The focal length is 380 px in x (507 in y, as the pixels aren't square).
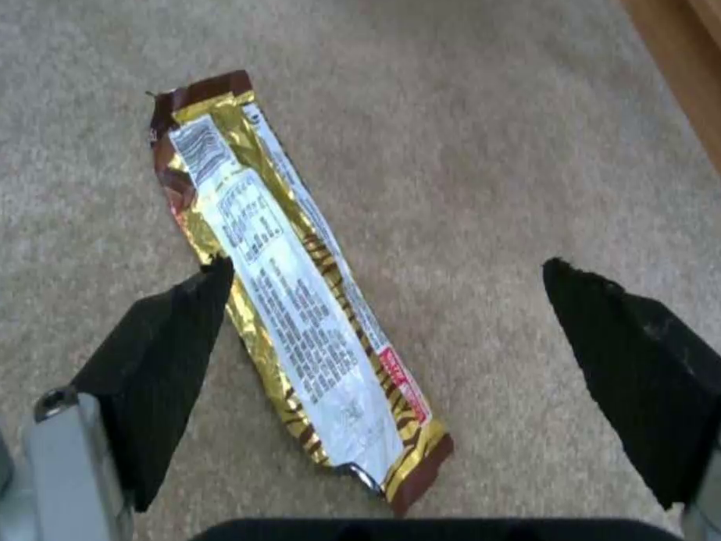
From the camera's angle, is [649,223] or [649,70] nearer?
[649,223]

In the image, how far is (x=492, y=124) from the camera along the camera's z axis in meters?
0.326

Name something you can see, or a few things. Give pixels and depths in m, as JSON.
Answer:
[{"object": "wrapper", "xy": [296, 302], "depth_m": 0.187}]

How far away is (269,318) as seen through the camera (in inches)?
7.26

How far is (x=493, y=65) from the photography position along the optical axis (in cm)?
36.7

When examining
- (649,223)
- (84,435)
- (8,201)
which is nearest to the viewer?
(84,435)

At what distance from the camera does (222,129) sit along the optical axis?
21.8cm

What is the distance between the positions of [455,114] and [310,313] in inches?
7.81

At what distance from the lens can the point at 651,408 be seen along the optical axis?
8.1 centimetres

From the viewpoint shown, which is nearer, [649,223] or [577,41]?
[649,223]

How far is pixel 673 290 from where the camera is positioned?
317 millimetres

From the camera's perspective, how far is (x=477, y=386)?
21.6cm

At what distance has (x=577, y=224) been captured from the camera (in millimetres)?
310

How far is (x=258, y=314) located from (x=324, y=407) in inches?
1.84

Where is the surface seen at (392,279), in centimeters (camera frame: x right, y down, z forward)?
(1.9, 0.4, 22.6)

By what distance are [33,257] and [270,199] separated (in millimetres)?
105

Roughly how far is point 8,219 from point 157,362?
14.6 centimetres

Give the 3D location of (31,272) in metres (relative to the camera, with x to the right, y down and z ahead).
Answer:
(-0.142, 0.001, 0.162)
